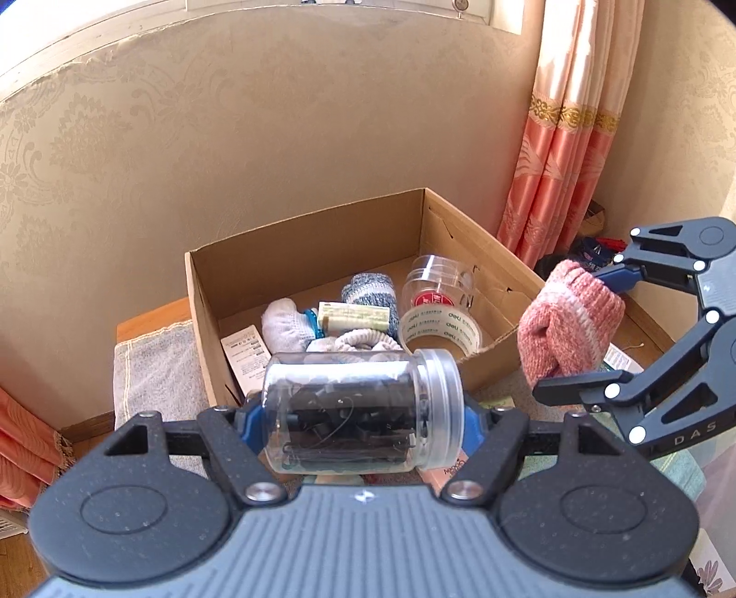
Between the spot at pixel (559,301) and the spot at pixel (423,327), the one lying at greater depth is the spot at pixel (423,327).
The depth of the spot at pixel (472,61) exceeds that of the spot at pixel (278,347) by 25.1 cm.
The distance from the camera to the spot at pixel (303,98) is 50.8 cm.
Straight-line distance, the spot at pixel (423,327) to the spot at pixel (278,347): 15.3 cm.
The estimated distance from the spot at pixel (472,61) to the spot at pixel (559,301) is 69.2 cm.
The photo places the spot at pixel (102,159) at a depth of 39.8 cm.
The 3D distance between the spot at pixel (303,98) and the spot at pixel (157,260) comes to 40.5 cm.
